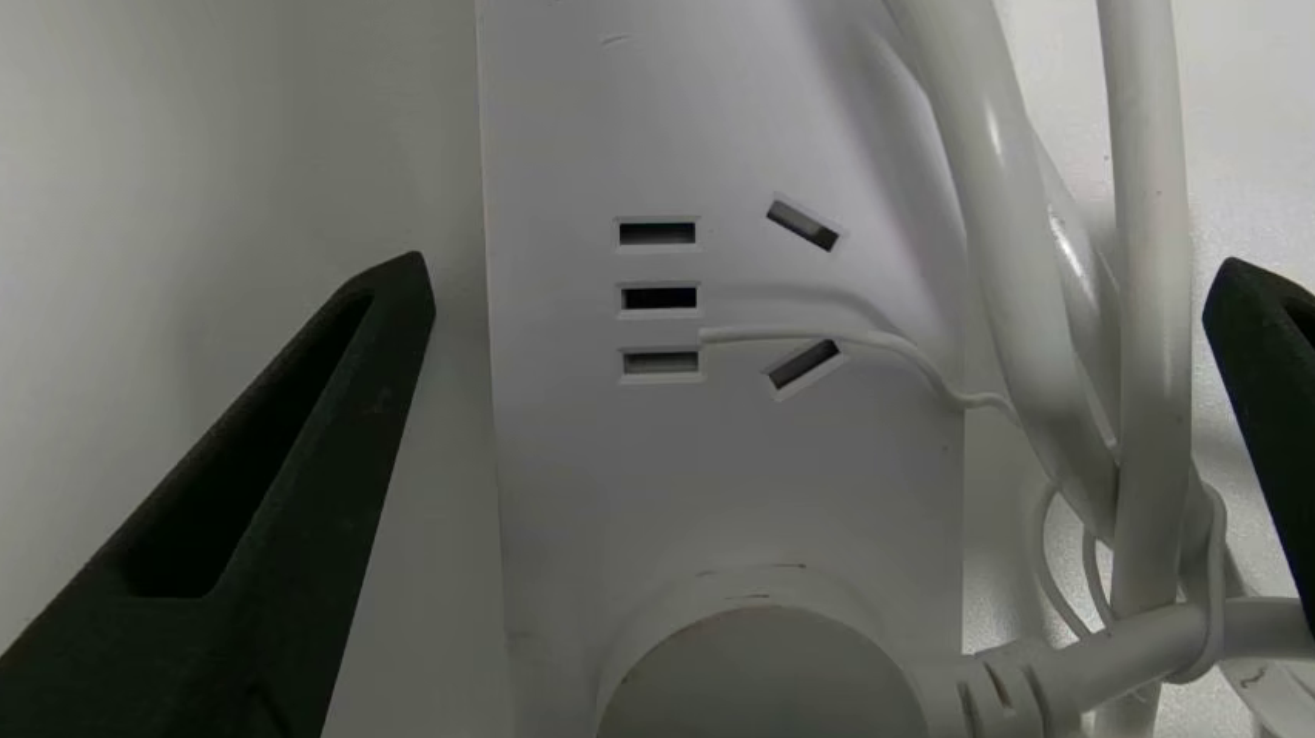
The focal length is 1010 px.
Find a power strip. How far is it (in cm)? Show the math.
Pixel: (709, 144)
Opposite edges: (492, 326), (961, 321)
Size in the image = sqrt((961 - 492)^2 + (326 - 321)^2) = 469 px
True size ≈ 5.1 cm
Distance from the camera = focal length * true size / size in the image = 1010 * 5.1 / 469 = 11.0 cm
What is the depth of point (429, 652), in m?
0.144
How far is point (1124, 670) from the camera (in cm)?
11.2
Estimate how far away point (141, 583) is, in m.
0.079
